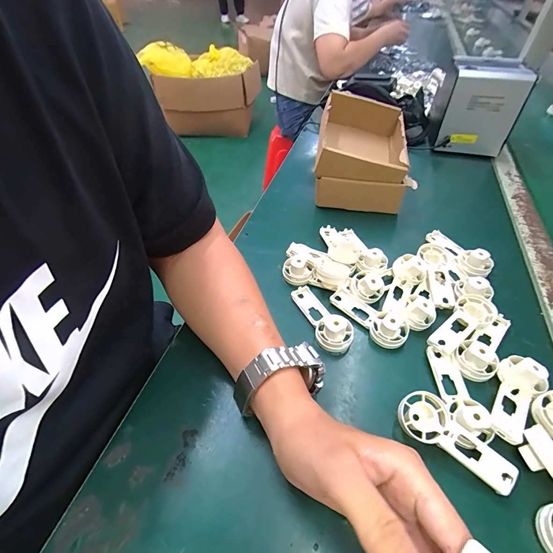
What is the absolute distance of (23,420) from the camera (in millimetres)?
231

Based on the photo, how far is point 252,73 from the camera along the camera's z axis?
216.9cm

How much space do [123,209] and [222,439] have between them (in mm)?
213

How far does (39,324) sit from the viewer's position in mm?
216

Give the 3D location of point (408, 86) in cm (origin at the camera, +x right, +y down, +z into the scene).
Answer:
(34.6, -49.7, 83.3)

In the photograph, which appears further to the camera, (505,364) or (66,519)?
(505,364)

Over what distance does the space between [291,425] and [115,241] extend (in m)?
0.196

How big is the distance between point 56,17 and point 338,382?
1.135ft

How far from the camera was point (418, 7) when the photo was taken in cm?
198.0

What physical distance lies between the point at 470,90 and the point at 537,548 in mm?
634

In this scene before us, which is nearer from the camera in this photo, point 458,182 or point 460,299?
point 460,299

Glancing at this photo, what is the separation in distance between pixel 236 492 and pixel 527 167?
0.942 meters

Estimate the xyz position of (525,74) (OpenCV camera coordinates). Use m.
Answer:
(0.443, -0.360, 0.567)

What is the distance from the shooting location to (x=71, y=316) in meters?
0.236

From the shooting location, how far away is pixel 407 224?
506 millimetres

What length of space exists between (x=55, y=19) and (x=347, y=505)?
317mm

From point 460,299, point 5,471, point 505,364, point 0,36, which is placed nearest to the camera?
point 0,36

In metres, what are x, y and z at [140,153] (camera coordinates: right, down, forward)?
(-0.108, -0.098, 0.252)

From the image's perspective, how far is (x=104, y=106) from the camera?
0.215 metres

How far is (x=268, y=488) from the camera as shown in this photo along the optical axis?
10.09 inches

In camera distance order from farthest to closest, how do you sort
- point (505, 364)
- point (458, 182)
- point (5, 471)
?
point (458, 182) → point (505, 364) → point (5, 471)

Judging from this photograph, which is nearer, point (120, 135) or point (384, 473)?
point (384, 473)

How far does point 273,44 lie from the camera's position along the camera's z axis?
3.690ft
